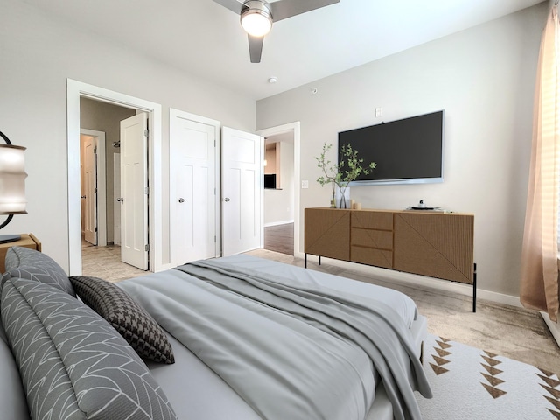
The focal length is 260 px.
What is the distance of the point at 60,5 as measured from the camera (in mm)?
2344

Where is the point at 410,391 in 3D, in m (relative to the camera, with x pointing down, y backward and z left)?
(0.60, -0.86, -0.43)

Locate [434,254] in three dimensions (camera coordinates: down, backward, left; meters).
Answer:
(0.40, -2.38, -1.41)

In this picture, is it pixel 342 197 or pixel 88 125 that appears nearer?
pixel 342 197

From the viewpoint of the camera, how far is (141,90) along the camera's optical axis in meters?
3.12

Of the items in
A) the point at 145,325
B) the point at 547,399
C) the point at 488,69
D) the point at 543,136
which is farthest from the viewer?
the point at 488,69

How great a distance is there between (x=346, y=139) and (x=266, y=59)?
4.62ft

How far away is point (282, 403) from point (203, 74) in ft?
12.9

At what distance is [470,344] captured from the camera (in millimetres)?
1784

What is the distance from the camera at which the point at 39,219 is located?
2430mm

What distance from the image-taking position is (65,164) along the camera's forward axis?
2.56 m

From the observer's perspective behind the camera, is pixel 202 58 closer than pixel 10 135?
No

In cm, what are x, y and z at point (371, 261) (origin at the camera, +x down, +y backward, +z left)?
(54, -279, -97)

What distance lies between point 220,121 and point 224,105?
0.87 ft

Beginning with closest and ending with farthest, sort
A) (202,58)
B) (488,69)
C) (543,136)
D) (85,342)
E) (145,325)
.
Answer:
(85,342) < (145,325) < (543,136) < (488,69) < (202,58)

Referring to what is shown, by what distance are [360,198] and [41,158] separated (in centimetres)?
341

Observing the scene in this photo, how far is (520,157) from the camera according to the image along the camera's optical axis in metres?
2.38

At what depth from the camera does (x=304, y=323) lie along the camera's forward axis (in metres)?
0.94

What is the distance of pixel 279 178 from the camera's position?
8125 millimetres

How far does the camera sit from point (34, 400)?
41cm

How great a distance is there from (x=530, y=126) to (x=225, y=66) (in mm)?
3290

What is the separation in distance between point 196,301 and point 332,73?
3.50m

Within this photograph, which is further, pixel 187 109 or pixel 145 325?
pixel 187 109
